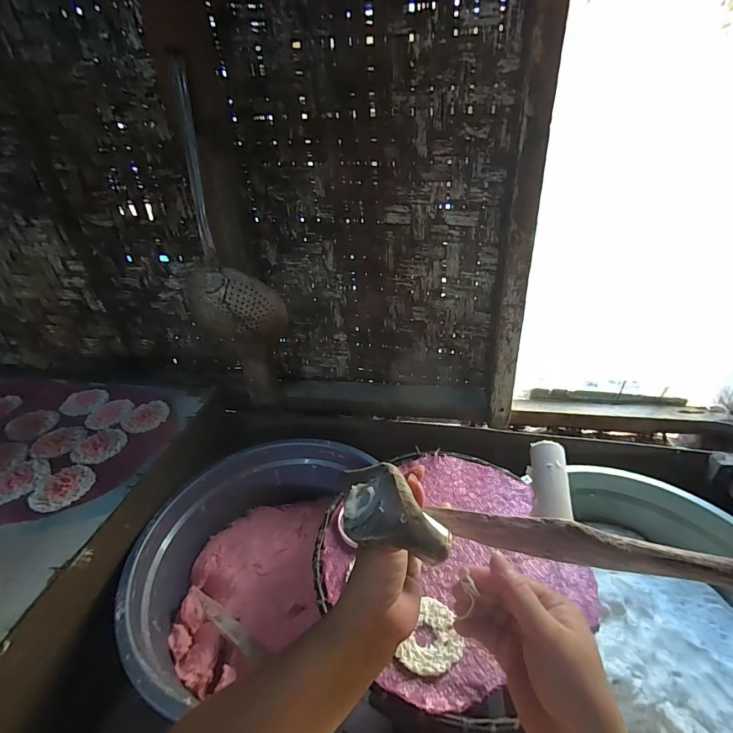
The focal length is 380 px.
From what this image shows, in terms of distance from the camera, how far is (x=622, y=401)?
31.60 inches

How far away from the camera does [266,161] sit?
2.365 ft

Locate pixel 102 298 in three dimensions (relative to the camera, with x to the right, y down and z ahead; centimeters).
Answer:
(-64.0, -16.4, 92.9)

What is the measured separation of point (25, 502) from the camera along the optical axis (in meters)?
0.55

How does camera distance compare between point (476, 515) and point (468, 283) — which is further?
point (468, 283)

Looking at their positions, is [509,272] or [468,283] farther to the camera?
[468,283]

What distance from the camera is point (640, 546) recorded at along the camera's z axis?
308 mm

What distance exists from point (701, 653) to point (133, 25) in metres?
1.25

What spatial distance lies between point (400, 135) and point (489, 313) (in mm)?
374

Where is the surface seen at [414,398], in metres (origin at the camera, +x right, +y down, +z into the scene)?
(0.118, 0.078, 0.949)

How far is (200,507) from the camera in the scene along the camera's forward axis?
2.202 ft

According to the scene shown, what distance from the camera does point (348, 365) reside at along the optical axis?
952 mm

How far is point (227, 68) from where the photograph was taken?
64.9cm

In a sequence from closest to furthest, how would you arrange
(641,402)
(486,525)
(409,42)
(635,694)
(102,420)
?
1. (486,525)
2. (635,694)
3. (409,42)
4. (102,420)
5. (641,402)

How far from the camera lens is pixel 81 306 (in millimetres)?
955

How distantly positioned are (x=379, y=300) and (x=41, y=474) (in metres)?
0.67

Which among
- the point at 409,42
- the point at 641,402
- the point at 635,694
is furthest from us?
the point at 641,402

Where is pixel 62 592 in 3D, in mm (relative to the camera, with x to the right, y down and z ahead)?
(-364, 271, 459)

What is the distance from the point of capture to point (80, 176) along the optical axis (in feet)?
2.49

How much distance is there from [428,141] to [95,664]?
922mm

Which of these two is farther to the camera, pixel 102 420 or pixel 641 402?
pixel 641 402

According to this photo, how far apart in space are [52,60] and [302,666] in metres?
0.97

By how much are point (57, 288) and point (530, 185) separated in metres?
1.06
